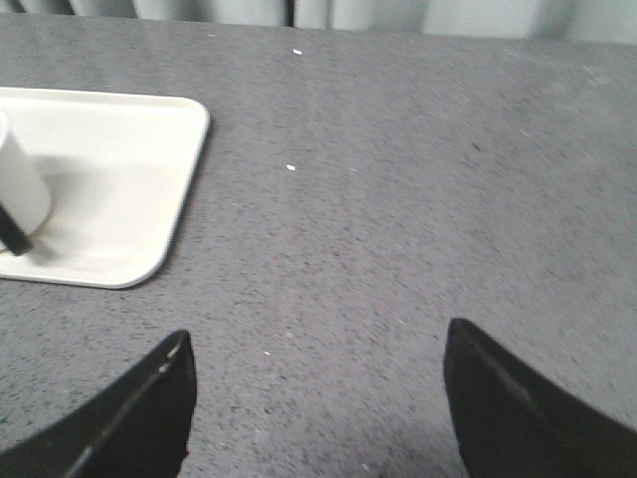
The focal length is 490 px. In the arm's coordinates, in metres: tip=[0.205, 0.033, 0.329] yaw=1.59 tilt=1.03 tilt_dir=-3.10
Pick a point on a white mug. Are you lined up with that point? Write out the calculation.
White mug: at (25, 194)
Where the gripper would land if lowered straight down: below the picture
Gap right in the picture ≈ -0.240 m
Gap up in the picture ≈ 0.217 m
Picture right, in the arm's axes = (cos(yaw), sin(yaw)) = (cos(1.59), sin(1.59)) = (-0.019, 1.000)
Picture up, in the arm's axes = (-sin(yaw), cos(yaw)) = (-1.000, -0.019)
Move = gap right * picture right + gap up * picture up = -0.240 * (-0.019, 1.000) + 0.217 * (-1.000, -0.019) = (-0.212, -0.244) m
Target = tip + move = (0.205, 0.033) + (-0.212, -0.244) = (-0.007, -0.211) m
Distance to move = sqrt((-0.212)^2 + (-0.244)^2) = 0.323 m
Lined up (within 0.02 m)? 0.323 >= 0.02, so no
